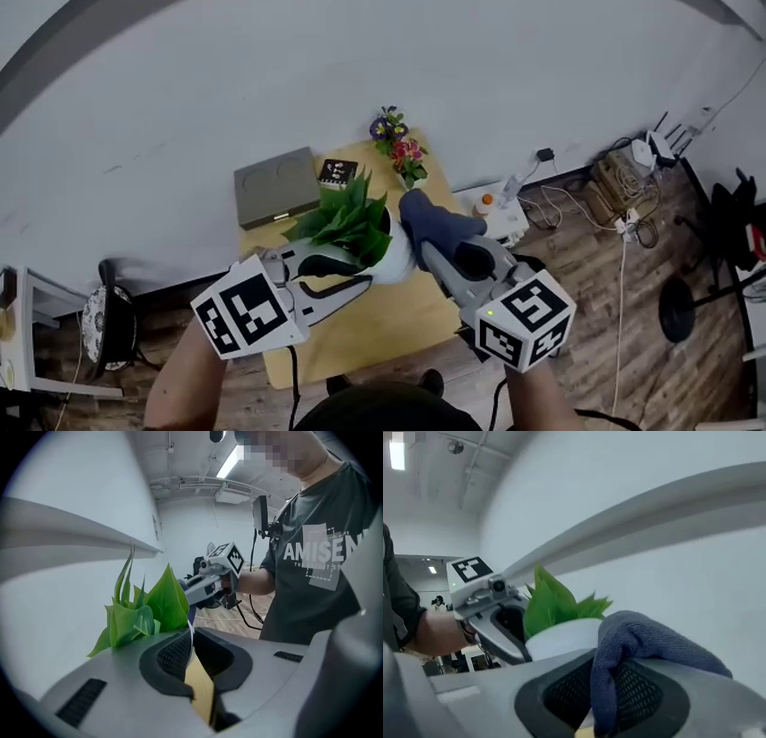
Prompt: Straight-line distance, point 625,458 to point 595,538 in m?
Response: about 0.397 meters

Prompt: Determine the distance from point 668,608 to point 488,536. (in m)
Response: about 2.143 meters

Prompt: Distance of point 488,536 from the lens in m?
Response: about 1.761 meters

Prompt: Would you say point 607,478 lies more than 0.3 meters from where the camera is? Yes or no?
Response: yes

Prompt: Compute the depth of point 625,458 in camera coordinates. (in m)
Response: about 0.389 meters

